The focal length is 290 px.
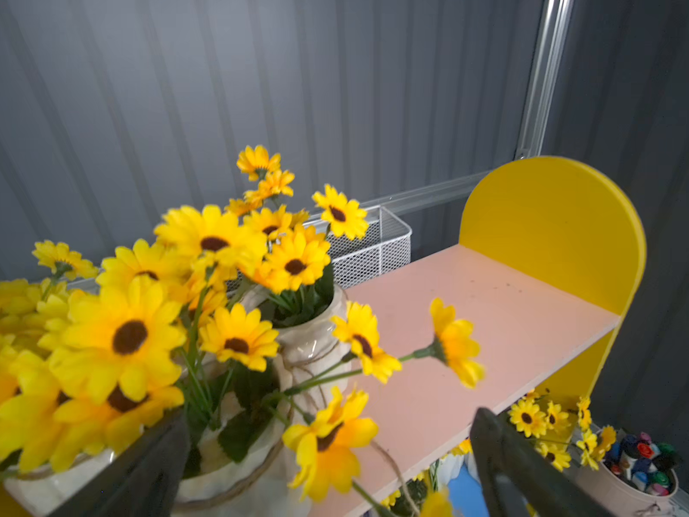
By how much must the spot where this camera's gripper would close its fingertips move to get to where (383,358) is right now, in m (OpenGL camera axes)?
(0.023, 0.007, -0.039)

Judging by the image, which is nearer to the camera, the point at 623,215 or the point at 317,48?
the point at 623,215

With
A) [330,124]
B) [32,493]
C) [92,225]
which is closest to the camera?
[32,493]

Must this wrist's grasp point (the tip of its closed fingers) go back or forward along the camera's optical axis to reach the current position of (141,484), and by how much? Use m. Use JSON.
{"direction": "back", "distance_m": 0.026}

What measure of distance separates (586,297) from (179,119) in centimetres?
49.5

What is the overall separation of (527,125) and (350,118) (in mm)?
410

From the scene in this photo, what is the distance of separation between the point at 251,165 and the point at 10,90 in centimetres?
26.1

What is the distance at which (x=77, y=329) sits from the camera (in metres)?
0.087

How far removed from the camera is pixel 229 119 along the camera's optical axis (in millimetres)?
353

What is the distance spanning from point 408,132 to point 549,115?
0.311 meters

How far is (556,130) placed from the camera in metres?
0.587

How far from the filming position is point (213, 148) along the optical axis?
357mm

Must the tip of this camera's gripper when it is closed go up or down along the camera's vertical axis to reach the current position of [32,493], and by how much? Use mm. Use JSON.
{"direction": "down", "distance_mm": 58}

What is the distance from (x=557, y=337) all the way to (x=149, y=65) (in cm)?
49.1

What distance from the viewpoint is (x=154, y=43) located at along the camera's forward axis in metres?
0.295

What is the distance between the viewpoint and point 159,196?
35.1cm

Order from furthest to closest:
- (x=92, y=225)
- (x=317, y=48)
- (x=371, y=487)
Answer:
(x=317, y=48)
(x=92, y=225)
(x=371, y=487)

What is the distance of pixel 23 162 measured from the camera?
27.9 centimetres

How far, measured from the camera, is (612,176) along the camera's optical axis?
533 millimetres

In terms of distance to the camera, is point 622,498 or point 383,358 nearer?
point 383,358

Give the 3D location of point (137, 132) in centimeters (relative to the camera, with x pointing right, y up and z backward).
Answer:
(-23.7, 13.5, -31.4)

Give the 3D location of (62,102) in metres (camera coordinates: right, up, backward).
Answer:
(-0.287, 0.149, -0.276)

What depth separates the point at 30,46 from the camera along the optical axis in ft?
0.829

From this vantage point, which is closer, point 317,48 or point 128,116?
point 128,116

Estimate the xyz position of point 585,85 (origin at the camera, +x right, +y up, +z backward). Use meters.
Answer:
(0.419, 0.284, -0.531)

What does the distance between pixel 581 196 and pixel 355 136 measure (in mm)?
291

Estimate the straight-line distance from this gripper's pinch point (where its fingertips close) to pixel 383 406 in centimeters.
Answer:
15.7
